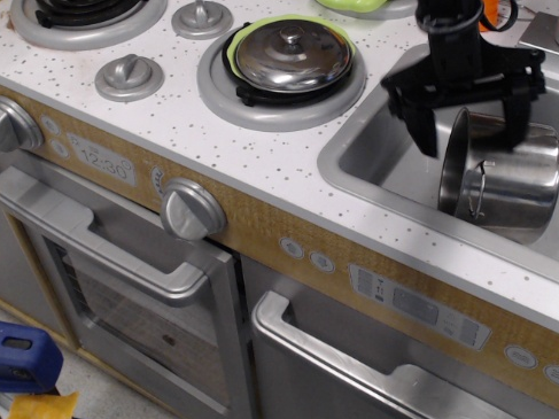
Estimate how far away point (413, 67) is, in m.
0.46
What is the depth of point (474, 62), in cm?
43.2
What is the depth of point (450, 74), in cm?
44.0
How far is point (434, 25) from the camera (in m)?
0.41
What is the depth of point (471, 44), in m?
0.42
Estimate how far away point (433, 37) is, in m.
0.41
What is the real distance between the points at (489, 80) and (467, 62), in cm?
3.6
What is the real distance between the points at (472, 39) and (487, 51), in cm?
3.9
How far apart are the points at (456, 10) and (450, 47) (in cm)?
2.8
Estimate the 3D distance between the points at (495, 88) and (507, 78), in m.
0.01
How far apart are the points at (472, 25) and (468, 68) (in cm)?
3.7
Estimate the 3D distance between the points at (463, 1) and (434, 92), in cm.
8.5
